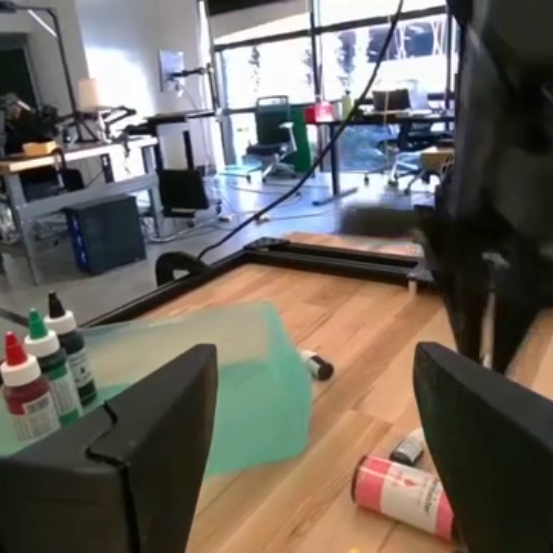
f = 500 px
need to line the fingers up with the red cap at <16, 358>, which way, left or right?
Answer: Left, that's it.
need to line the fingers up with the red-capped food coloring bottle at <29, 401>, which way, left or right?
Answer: Left, that's it.
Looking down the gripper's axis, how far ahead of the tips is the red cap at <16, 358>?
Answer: That'd be 9.6 in.
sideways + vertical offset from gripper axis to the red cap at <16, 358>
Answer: It's 8.3 in to the left and 5.2 in down in the gripper's frame.
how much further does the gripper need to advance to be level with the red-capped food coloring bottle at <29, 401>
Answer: Close to 9.3 in.
